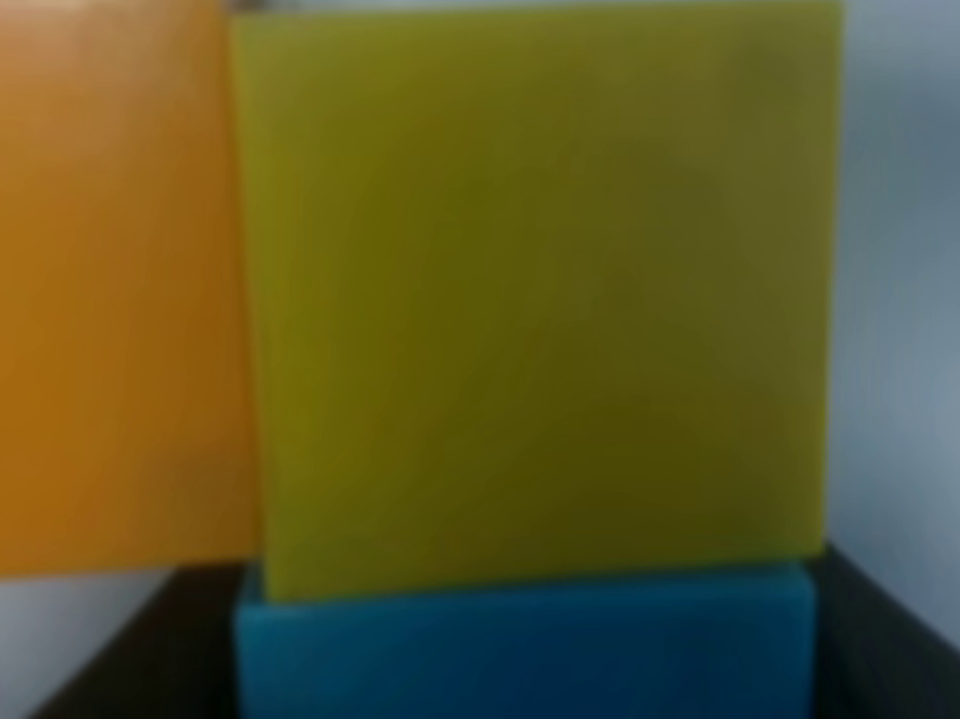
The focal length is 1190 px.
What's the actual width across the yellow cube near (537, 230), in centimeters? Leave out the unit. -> 4.3
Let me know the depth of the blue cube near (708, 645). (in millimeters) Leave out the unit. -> 94
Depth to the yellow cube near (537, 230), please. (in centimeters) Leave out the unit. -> 8.7
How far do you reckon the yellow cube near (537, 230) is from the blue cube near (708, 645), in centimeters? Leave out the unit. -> 3.6
